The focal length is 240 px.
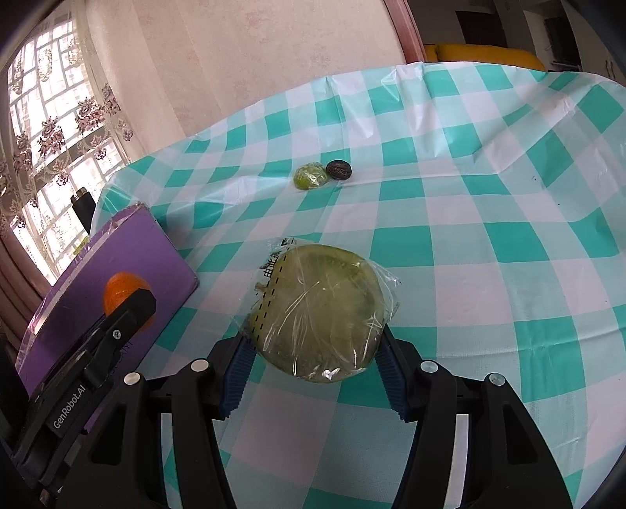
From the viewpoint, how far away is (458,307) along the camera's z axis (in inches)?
5.68

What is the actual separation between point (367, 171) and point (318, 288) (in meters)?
0.310

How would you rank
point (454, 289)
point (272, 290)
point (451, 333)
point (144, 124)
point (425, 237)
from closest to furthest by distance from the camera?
point (272, 290) < point (451, 333) < point (454, 289) < point (425, 237) < point (144, 124)

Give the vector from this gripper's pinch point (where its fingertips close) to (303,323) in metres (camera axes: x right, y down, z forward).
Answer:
(-0.006, -0.010, -0.033)

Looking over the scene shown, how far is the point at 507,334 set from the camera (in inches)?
4.47

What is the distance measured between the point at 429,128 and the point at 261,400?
1.388 feet

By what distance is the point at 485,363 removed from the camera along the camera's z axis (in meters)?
0.108

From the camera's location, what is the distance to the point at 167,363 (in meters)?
0.190

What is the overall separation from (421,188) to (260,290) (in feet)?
0.825

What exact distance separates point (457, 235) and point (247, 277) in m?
0.214

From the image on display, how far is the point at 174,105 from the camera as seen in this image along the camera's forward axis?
664mm

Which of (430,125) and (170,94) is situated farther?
(170,94)

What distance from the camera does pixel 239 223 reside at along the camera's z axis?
0.366m

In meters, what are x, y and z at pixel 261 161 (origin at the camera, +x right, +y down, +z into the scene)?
(-0.109, -0.199, 0.454)

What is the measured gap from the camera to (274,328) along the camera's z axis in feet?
0.316

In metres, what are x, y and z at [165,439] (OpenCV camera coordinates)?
(-0.112, 0.135, 0.117)

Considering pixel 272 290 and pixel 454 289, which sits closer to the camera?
pixel 272 290

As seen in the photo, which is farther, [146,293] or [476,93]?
[476,93]

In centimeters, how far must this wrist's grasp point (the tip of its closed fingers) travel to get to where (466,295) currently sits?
11.0

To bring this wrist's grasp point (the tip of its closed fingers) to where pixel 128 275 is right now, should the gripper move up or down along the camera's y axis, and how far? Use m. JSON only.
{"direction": "up", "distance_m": 0.026}

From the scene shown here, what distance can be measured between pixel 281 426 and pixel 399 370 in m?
0.094

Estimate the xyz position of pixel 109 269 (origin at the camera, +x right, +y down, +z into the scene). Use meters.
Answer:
(-0.197, 0.010, 0.169)

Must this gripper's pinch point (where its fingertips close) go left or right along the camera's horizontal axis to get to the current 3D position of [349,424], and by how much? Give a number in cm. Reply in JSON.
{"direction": "right", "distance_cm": 1.9}

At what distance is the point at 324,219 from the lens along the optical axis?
0.285 meters

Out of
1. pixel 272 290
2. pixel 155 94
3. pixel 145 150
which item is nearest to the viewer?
pixel 272 290

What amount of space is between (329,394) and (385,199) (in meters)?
0.225

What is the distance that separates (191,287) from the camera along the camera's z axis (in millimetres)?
261
